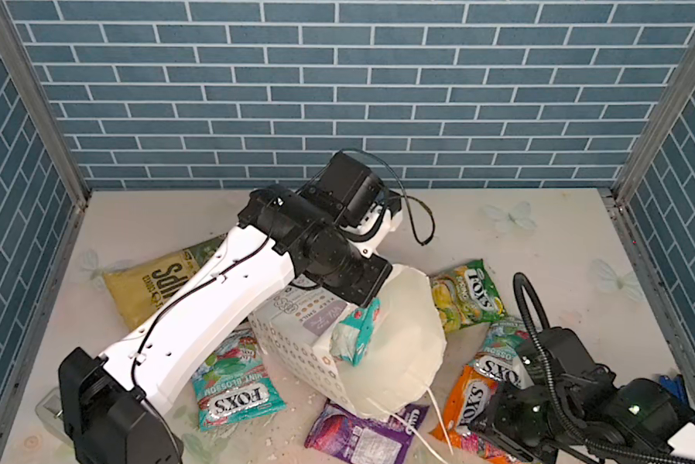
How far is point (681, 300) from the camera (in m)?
1.079
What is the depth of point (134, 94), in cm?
108.7
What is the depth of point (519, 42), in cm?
100.4
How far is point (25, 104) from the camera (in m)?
1.062
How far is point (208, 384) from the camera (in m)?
0.905
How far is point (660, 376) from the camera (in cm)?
95.2
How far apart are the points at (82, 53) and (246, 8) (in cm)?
31.6
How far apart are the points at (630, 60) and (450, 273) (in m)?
0.502
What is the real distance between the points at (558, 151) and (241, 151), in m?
0.665
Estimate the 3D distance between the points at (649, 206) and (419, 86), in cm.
56.6
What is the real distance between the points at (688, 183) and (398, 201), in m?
0.677
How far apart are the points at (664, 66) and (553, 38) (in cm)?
23.2
